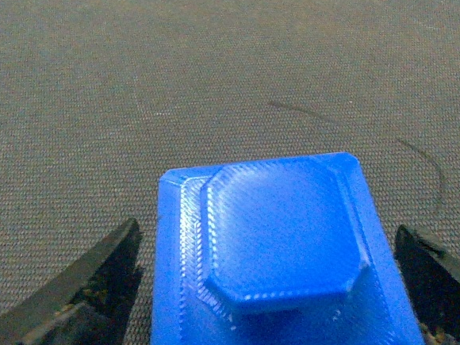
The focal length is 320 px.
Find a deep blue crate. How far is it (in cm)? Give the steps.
Location: (273, 251)
Edge pixels: (156, 249), (389, 249)
Size in the image = 389 - 156 = 233 px
True size ≈ 5.1 cm
Depth = focal length * true size / size in the image = 320 * 5.1 / 233 = 7.0 cm
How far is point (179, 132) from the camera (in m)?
0.172
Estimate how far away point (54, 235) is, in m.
0.139
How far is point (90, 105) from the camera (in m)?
0.187
